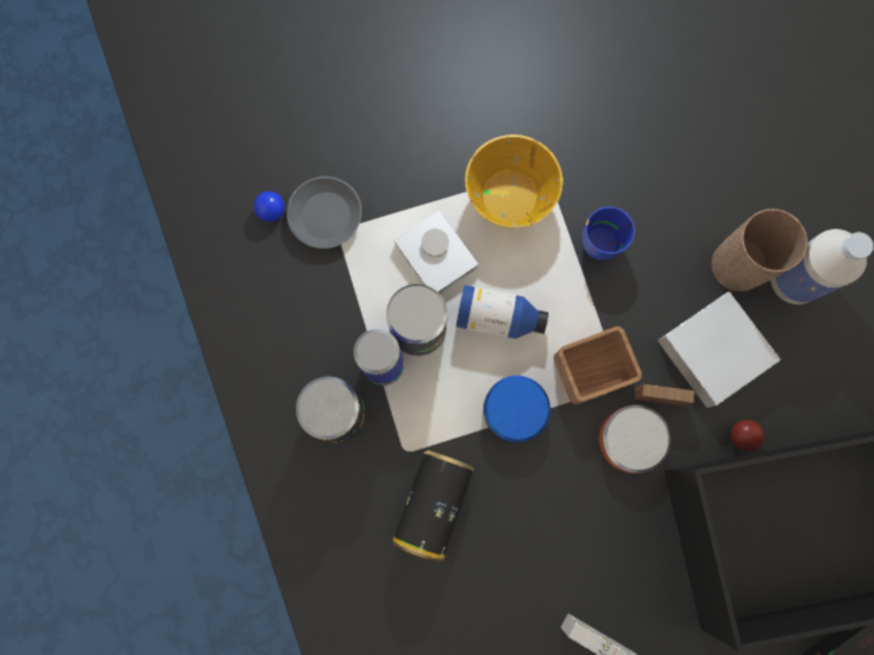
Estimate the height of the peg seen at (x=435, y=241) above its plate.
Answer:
About 11 mm.
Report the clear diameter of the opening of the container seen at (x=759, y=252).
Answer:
About 75 mm.
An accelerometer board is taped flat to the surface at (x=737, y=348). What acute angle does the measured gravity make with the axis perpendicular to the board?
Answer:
About 0°.
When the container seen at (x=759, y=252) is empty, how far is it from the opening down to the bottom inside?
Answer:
About 113 mm.
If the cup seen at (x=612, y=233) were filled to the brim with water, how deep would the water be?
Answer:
About 61 mm.
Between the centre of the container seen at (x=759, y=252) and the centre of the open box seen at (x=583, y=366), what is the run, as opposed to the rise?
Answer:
About 246 mm.
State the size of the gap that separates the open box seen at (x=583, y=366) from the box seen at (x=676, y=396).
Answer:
About 8 mm.
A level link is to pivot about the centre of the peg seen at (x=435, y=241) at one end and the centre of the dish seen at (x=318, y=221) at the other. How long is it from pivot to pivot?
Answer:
About 156 mm.
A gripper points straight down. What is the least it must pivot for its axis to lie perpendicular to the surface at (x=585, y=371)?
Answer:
About 0°.
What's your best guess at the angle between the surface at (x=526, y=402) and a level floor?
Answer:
About 0°.
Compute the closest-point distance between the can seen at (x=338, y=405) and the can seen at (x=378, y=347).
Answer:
About 23 mm.
